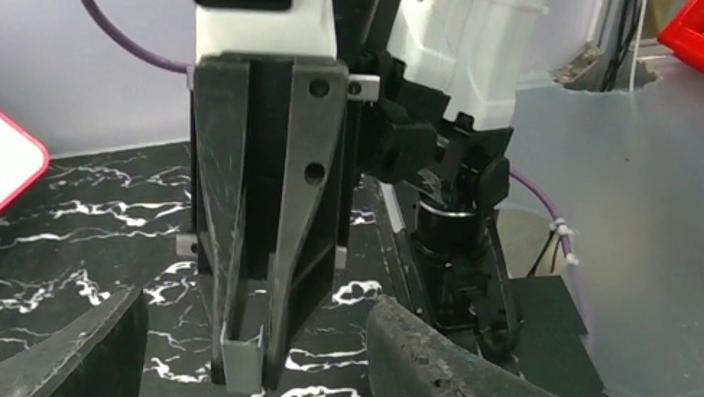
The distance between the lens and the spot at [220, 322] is 8.4in.
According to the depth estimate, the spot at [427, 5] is 14.7in from the camera.
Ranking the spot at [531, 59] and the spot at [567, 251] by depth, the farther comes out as the spot at [531, 59].
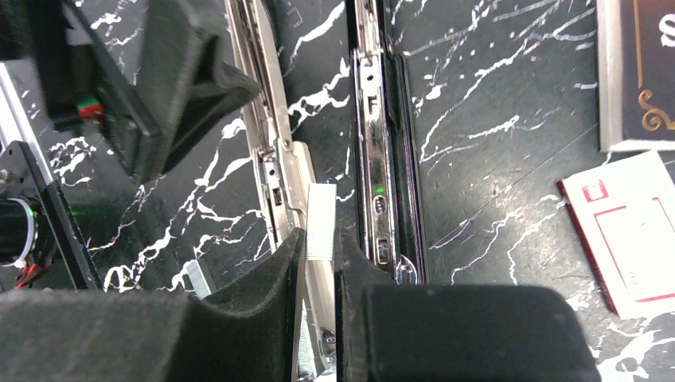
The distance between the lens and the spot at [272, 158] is 8.4in.
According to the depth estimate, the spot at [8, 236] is 11.9in from the camera.
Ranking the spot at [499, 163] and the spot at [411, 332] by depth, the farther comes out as the spot at [499, 163].
